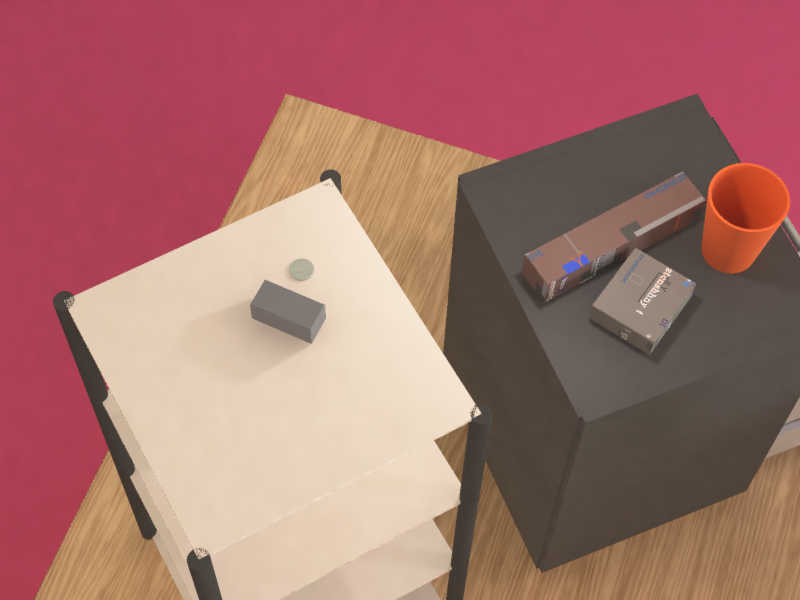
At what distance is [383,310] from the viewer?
142.2cm

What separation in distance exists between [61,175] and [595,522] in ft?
5.474

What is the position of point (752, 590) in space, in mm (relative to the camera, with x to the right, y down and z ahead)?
(441, 364, 1936)

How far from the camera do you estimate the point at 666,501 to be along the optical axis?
1.893 m

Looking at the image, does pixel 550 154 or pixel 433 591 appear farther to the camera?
pixel 433 591

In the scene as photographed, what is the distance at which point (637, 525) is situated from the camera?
193.3cm

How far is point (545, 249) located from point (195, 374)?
0.406m

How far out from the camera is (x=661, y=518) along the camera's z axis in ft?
6.396

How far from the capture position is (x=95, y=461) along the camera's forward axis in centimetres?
284.1

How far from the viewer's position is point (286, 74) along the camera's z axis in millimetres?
3268

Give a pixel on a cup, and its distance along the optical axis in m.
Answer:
[745, 208], 1.615 m

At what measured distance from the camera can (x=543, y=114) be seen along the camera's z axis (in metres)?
3.228

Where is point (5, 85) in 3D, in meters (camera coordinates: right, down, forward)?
(-0.828, -0.450, 3.244)

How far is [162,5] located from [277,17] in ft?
0.827

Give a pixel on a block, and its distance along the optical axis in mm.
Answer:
(288, 311), 1389 mm

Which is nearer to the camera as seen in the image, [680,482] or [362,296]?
[362,296]

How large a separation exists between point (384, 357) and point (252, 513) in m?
0.188

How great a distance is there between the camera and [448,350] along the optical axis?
6.565ft
